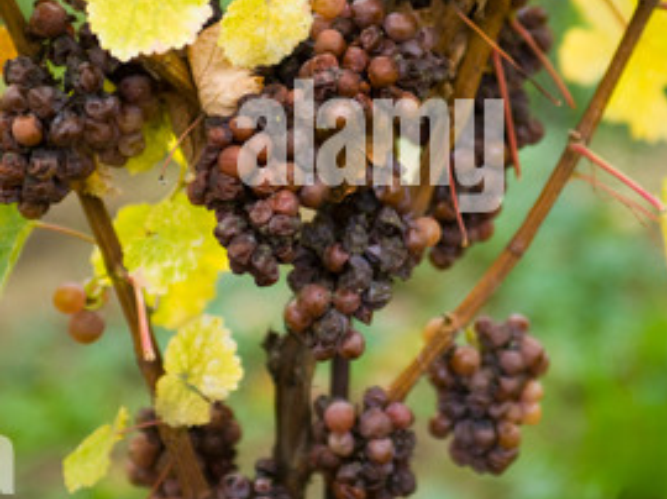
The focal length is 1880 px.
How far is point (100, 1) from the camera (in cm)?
82.0
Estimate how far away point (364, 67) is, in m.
0.82
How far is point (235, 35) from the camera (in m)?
0.82
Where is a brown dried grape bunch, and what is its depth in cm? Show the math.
Position in the image: (327, 72)
Endpoints: (221, 243), (396, 11)
Size in pixels = √((396 − 221)² + (243 − 11)²) = 291 px
Physical size ≈ 12.7 cm
Distance from the camera = focal length × physical size ÷ size in pixels = 1880 × 12.7 ÷ 291 = 82.0 cm
